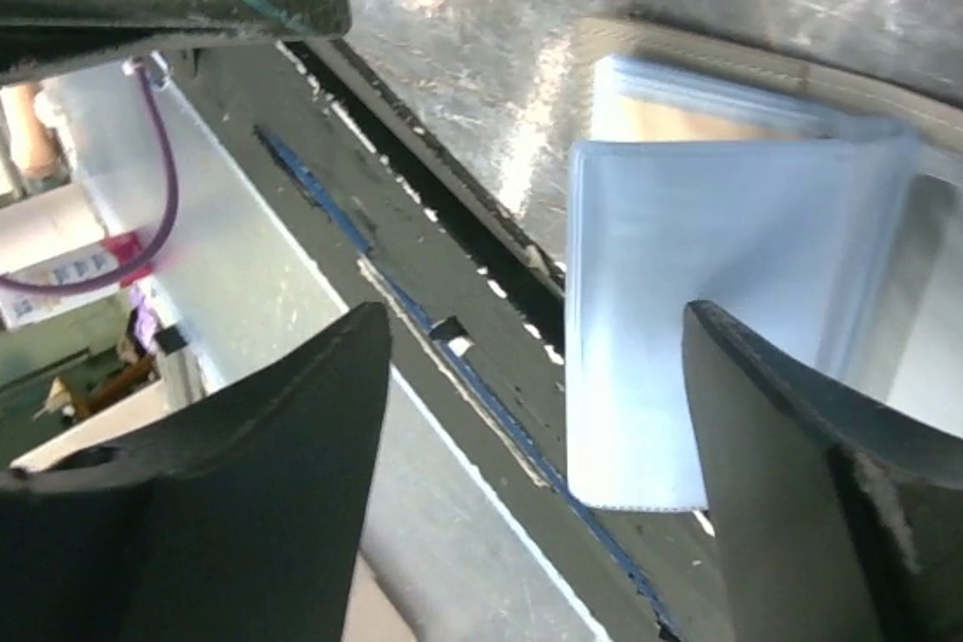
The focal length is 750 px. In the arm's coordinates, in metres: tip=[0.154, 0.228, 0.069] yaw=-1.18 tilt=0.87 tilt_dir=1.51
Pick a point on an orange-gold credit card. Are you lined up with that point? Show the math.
Orange-gold credit card: pixel (681, 122)
Spot straight below the gripper: (566, 297)
Gap right in the image ≈ -0.004 m
Gap up in the image ≈ 0.027 m
Image right, in the arm's axes = (cos(yaw), sin(yaw)) = (cos(-1.18), sin(-1.18)) = (0.381, -0.925)
Image up, in the arm's axes = (-sin(yaw), cos(yaw)) = (0.925, 0.381)
Move = gap right · image right + gap up · image up = -0.004 · (0.381, -0.925) + 0.027 · (0.925, 0.381) = (0.023, 0.014) m
New position = tip + move = (0.154, 0.228) + (0.023, 0.014) = (0.177, 0.242) m
Distance to move = √(0.023² + 0.014²) = 0.027 m
Lined up (within 0.02 m)? 0.027 ≥ 0.02, so no
